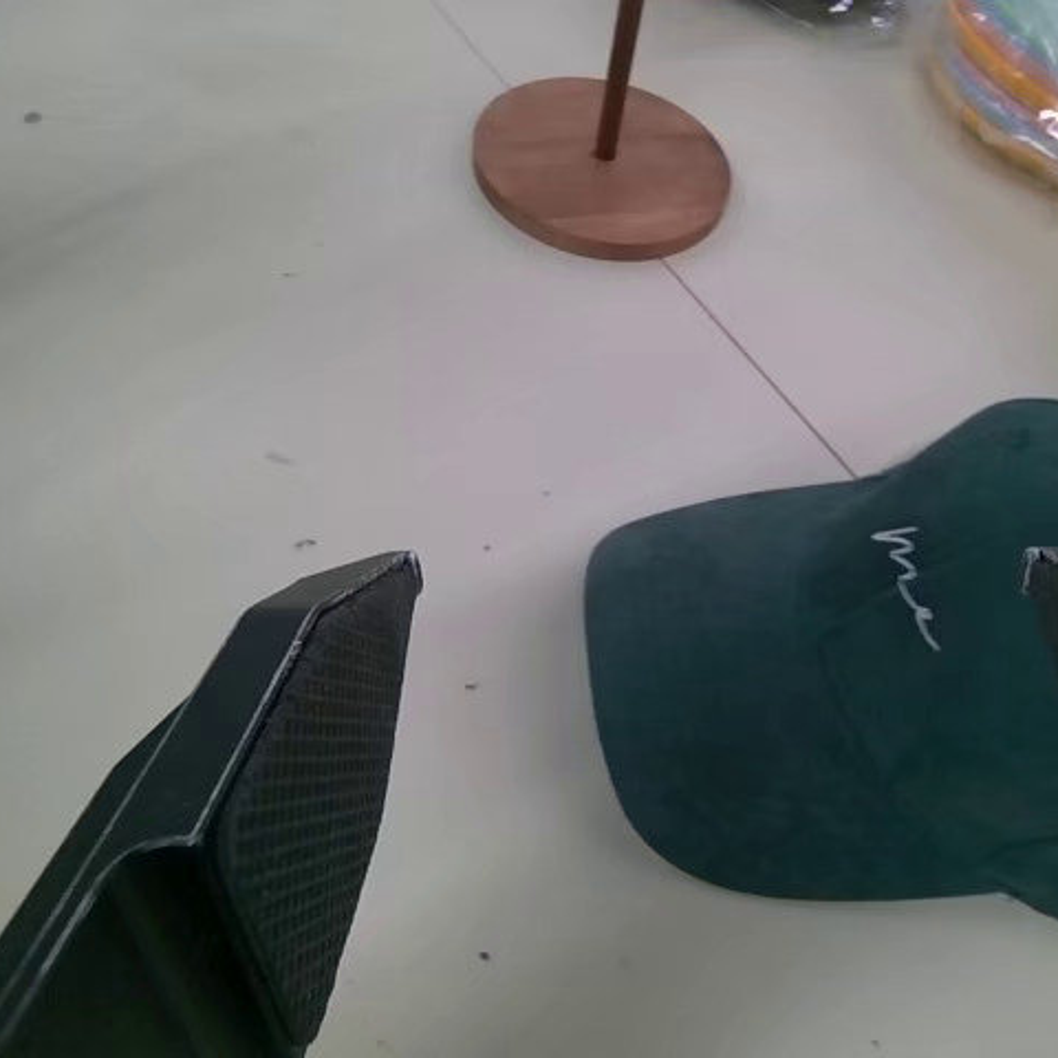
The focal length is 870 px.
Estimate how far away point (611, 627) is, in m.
0.306
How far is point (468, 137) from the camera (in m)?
0.469
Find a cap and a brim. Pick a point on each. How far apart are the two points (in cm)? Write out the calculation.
Cap: pixel (834, 721), depth ≈ 27.2 cm
Brim: pixel (746, 781), depth ≈ 27.7 cm
Gap in the image plane ≈ 3.3 cm
Depth gap = 27.7 - 27.2 = 0.5 cm
Distance = √(gap in the image plane² + depth gap²) = √(3.3² + 0.5²) = 3.3 cm
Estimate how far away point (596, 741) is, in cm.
30.2
